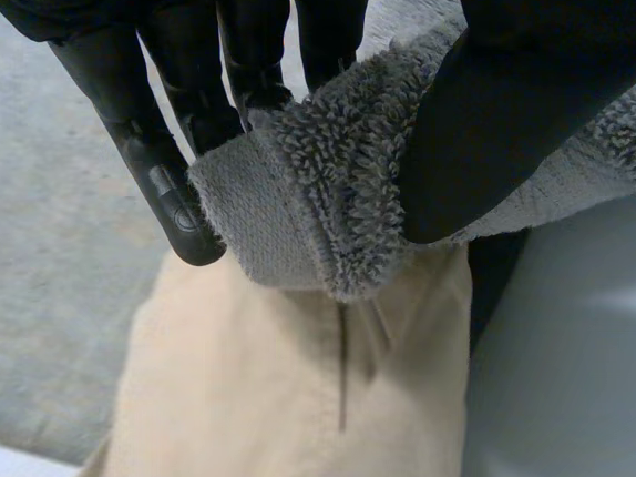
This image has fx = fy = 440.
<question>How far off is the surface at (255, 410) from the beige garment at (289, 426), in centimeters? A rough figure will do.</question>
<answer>2 cm.</answer>
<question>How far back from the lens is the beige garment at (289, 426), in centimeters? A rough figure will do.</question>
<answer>14 cm.</answer>
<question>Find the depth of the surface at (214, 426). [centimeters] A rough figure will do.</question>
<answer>17 cm.</answer>
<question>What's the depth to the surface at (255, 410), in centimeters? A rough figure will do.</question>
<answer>16 cm.</answer>
